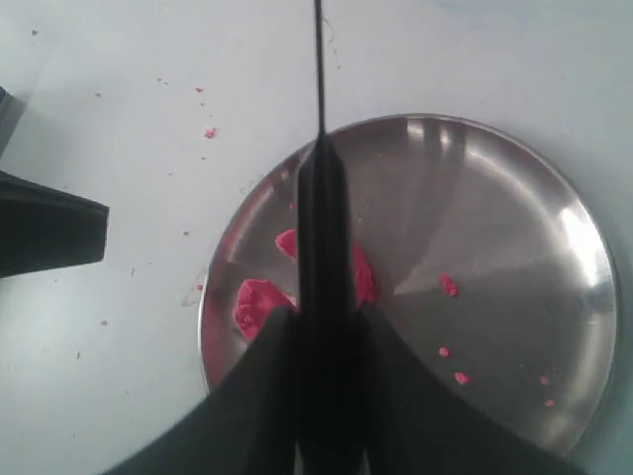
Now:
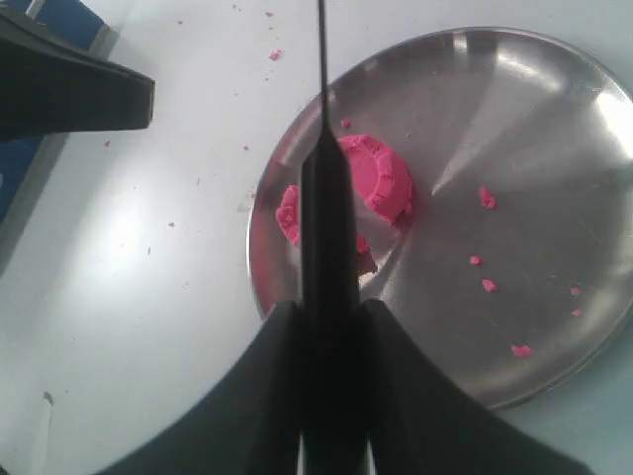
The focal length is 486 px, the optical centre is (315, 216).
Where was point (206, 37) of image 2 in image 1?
[130, 111]
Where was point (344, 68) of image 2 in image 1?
[285, 149]
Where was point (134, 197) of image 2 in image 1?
[55, 291]
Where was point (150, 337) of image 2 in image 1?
[88, 461]
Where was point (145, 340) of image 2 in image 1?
[82, 465]
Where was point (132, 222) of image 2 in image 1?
[55, 321]
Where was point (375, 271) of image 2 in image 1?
hidden
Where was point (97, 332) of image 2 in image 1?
[21, 458]
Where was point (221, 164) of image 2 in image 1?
[158, 251]
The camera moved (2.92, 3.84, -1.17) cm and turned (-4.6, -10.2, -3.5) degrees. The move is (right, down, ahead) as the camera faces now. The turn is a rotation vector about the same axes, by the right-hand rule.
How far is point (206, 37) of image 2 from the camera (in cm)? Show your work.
Same point in image 1: (130, 111)
Lens distortion: small
Without the rotation = (130, 111) rotated by (4.6, 10.2, 3.5) degrees = (228, 67)
Parallax in y = 67 − 37 = 30 px
Pixels from centre = 67 − 216 = -149 px
Depth = (focal length × move down − pixels from centre × move ahead) ÷ parallax = (486 × 3.84 − (-149) × (-1.17)) ÷ 30 = (1866.24 − 174.33) ÷ 30 = 1691.91 ÷ 30 = 56.4 cm
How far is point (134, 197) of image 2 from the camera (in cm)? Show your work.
Same point in image 1: (55, 291)
Lens distortion: small
Without the rotation = (55, 291) rotated by (4.6, 10.2, 3.5) degrees = (157, 235)
Parallax in y = 235 − 197 = 38 px
Pixels from centre = 235 − 216 = 19 px
Depth = (focal length × move down − pixels from centre × move ahead) ÷ parallax = (486 × 3.84 − 19 × (-1.17)) ÷ 38 = (1866.24 − (-22.23)) ÷ 38 = 1888.47 ÷ 38 = 49.7 cm
